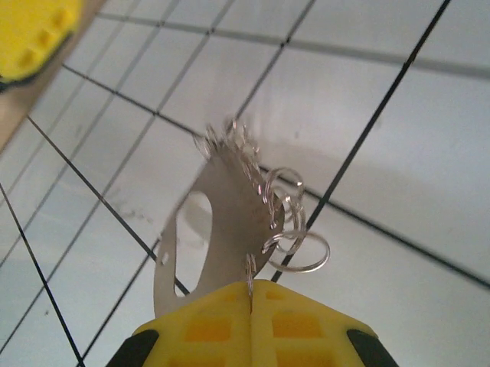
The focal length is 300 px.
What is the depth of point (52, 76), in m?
0.493
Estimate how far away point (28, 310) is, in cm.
29.3
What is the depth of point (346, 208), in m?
0.172
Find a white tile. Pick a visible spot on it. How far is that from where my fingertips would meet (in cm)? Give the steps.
Where the fingertips would meet: pixel (251, 298), depth ≈ 9.3 cm
White tile: pixel (162, 61), depth ≈ 33.2 cm
Ahead = object depth - fingertip depth = 33.2 - 9.3 = 23.9 cm
Right of the fingertips ≈ -9.3 cm
Down from the fingertips ≈ -17.3 cm
Straight-line distance = √(ahead² + right² + down²) = √(23.9² + (-9.3)² + (-17.3)²) = 30.9 cm
